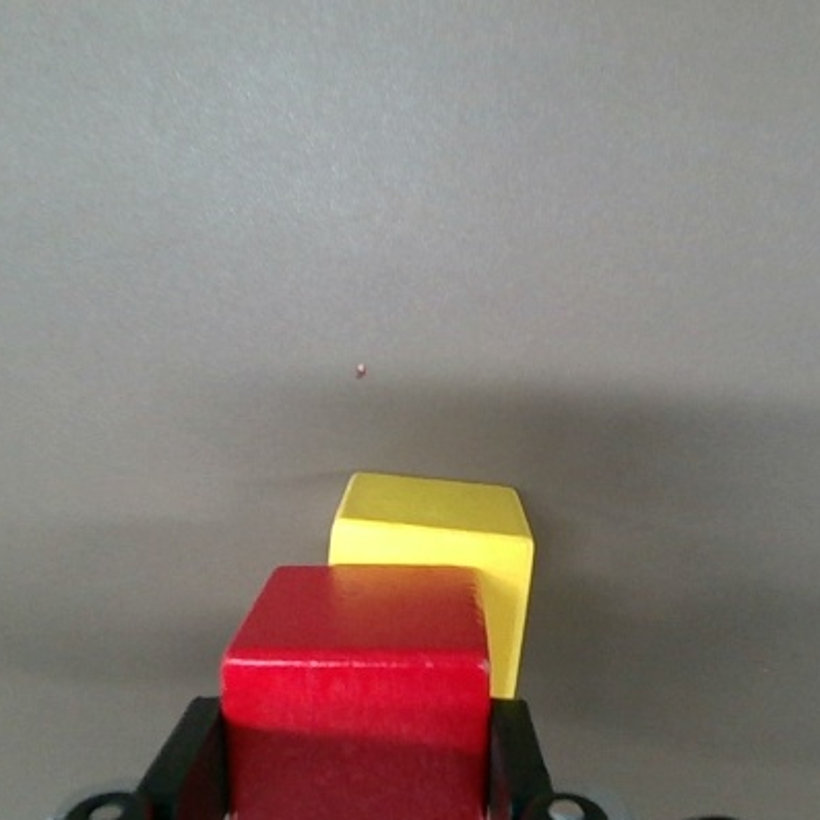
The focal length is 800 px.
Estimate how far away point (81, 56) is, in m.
0.216
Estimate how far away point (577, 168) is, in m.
0.219
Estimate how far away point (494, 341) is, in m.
0.230
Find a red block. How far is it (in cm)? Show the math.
Pixel: (352, 666)
Edge pixels: (228, 729), (486, 729)
Apparent span = 486 - 228 = 258 px
Actual span ~ 4.7 cm
Depth = focal length * actual span / apparent span = 800 * 4.7 / 258 = 14.6 cm
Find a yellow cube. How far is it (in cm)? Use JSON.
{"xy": [393, 517], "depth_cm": 20.2}
